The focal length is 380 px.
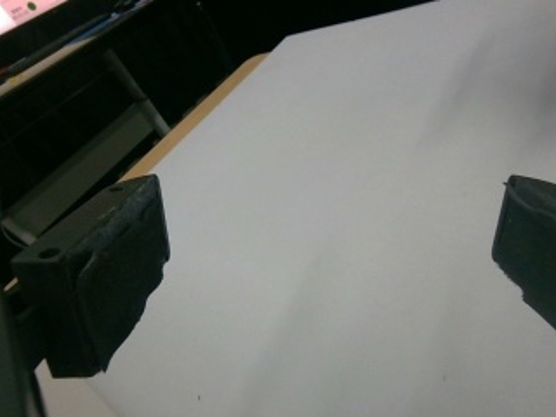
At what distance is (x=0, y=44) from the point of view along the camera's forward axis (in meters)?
1.424

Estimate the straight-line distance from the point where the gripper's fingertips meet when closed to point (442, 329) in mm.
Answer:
119

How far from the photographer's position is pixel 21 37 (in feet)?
4.817

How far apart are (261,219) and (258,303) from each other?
81 millimetres

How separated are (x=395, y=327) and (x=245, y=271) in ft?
0.379

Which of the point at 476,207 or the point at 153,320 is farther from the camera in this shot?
the point at 153,320

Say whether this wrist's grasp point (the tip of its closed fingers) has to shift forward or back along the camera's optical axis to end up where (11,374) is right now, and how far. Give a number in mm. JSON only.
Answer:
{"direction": "back", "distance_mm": 58}

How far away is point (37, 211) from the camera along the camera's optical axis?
5.045 ft

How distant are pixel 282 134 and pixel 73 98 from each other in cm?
156.4

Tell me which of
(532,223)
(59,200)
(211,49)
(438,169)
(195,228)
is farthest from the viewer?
(211,49)

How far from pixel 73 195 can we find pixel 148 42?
102.3 centimetres

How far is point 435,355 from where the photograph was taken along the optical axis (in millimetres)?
173

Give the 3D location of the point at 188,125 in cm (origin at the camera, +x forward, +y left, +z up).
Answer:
(57.7, 13.3, 12.4)

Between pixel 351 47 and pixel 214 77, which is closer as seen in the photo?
pixel 351 47

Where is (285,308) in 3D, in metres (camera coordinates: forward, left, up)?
(0.231, -0.005, -0.061)

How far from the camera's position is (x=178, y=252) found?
0.321 m

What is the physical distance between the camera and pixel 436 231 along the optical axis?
223mm

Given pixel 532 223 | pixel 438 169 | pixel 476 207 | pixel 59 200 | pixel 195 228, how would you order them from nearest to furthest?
1. pixel 532 223
2. pixel 476 207
3. pixel 438 169
4. pixel 195 228
5. pixel 59 200

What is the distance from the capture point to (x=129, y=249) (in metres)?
0.082

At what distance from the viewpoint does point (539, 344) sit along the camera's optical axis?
0.513ft

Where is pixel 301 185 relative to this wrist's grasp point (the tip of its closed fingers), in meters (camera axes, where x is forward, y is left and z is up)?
(0.211, -0.008, 0.015)

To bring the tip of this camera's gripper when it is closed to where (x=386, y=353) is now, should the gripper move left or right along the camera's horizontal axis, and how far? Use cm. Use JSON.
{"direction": "right", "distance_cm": 4.2}

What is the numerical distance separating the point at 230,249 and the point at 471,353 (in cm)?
18.3

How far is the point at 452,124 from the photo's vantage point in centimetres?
29.2

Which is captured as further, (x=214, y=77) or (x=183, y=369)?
(x=214, y=77)

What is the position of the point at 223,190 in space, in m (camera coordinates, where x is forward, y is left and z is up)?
(0.365, 0.052, 0.017)

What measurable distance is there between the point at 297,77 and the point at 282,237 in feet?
0.929
